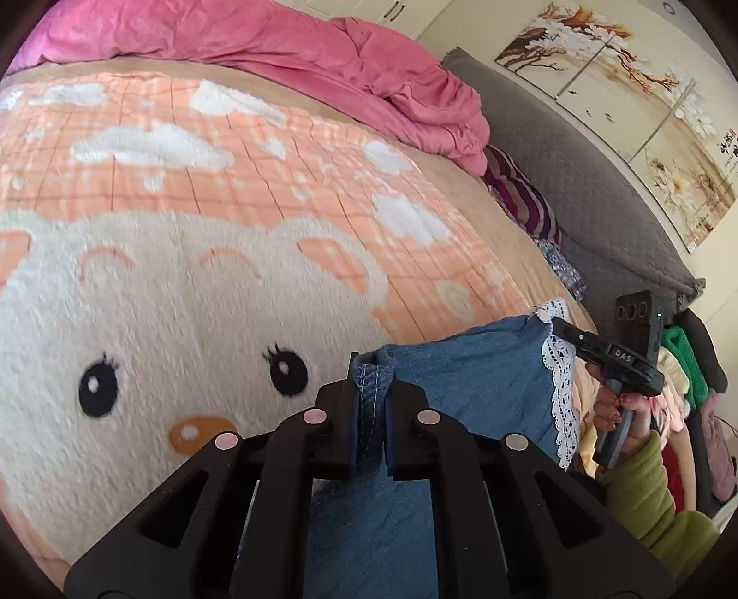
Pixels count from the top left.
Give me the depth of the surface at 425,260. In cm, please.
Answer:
It's about 34.3 cm away.
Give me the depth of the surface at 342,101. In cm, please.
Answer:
It's about 55.3 cm away.
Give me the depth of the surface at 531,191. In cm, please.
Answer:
It's about 101.6 cm away.
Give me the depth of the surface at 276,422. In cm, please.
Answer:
It's about 14.2 cm away.
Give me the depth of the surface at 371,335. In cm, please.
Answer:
It's about 22.0 cm away.
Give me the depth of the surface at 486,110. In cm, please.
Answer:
It's about 133.6 cm away.
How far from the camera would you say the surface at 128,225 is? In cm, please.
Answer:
Looks like 14.3 cm.
